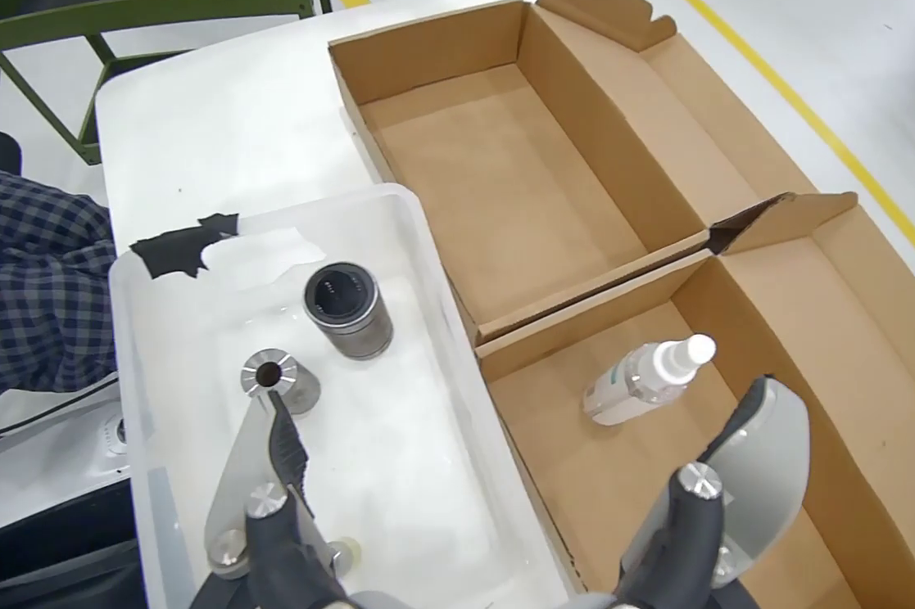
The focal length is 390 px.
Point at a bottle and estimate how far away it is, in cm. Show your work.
Position in the image: (654, 372)
Endpoints: (637, 348), (660, 405)
Apparent size = sqrt((660 - 637)^2 + (405 - 348)^2) = 61 px
Actual size: about 3.8 cm
Depth = focal length * actual size / apparent size = 390 * 3.8 / 61 = 24.3 cm
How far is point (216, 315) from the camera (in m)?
0.313
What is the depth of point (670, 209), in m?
0.338
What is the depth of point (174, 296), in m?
0.274
